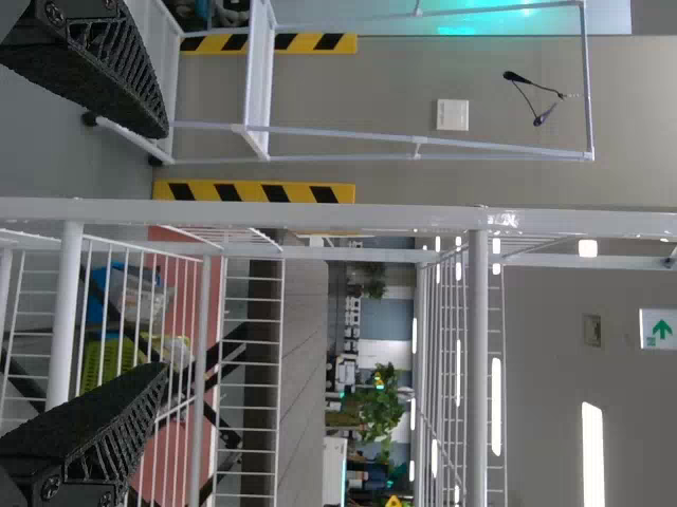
[request] What is the depth value of the spot at pixel x=162, y=174, in feet? Leave out the unit.
[reply] 5.4
[request] Depth reading at the spot at pixel x=215, y=32, in feet? Leave out the unit.
[reply] 5.5
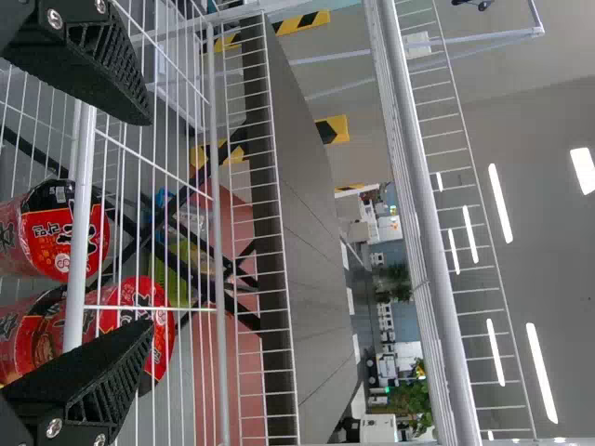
[request] What is the depth value of the spot at pixel x=323, y=112, in feet? Leave out the unit.
[reply] 5.6
[request] Depth reading at the spot at pixel x=465, y=67, in feet? Leave out the unit.
[reply] 5.2
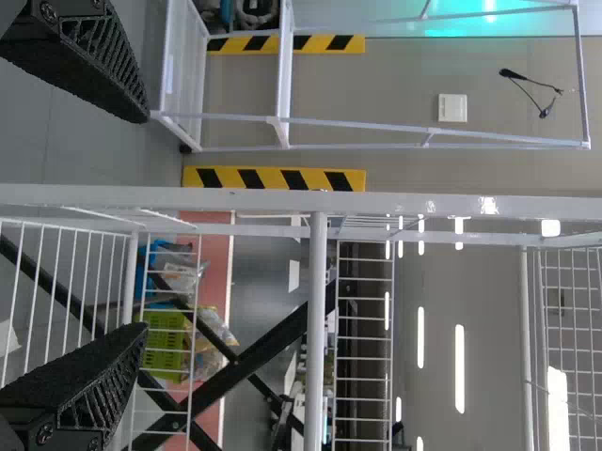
[request] What is the depth value of the spot at pixel x=327, y=101, in feet? Leave out the unit.
[reply] 5.3
[request] Depth reading at the spot at pixel x=298, y=236, in feet? Leave out the unit.
[reply] 1.7
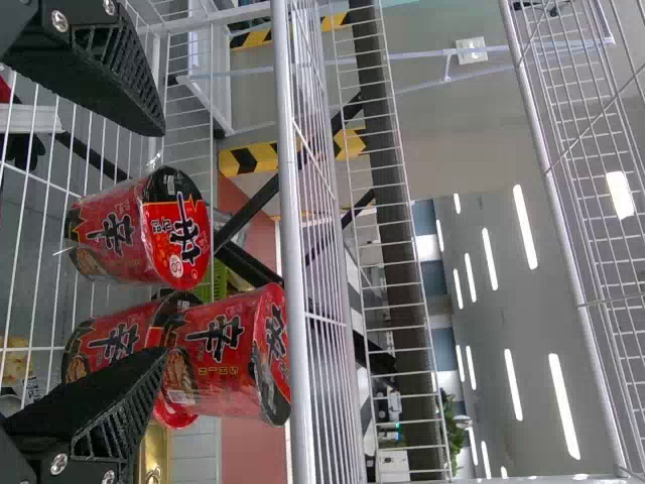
[request] What is the depth value of the spot at pixel x=519, y=132, in feet? Leave out the unit.
[reply] 5.5
[request] Depth reading at the spot at pixel x=475, y=32, in feet? Leave out the unit.
[reply] 5.6
